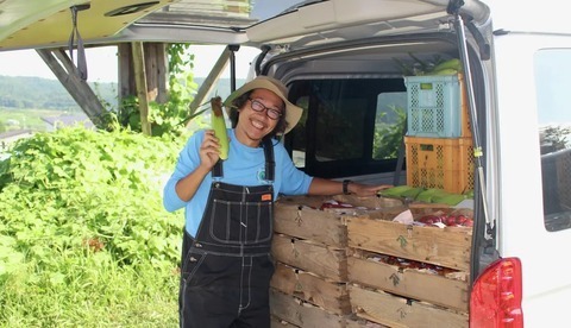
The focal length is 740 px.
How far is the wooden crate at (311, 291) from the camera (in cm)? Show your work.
Edge pixels: (272, 276), (349, 302)
Physical size ≈ 38.8 cm
Size in pixels = sqrt((349 - 272)^2 + (302 - 276)^2) = 81 px
Depth = focal length * physical size / size in pixels = 740 * 38.8 / 81 = 354.5 cm
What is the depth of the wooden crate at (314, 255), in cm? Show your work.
Edge pixels: (272, 247), (347, 268)
Physical size ≈ 36.7 cm
Size in pixels = sqrt((347 - 272)^2 + (268 - 247)^2) = 78 px
Depth = focal length * physical size / size in pixels = 740 * 36.7 / 78 = 348.2 cm
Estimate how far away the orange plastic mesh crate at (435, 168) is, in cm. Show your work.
Edge pixels: (405, 164), (474, 164)
Physical size ≈ 33.0 cm
Size in pixels = 474 - 405 = 69 px
Depth = focal length * physical size / size in pixels = 740 * 33.0 / 69 = 353.9 cm
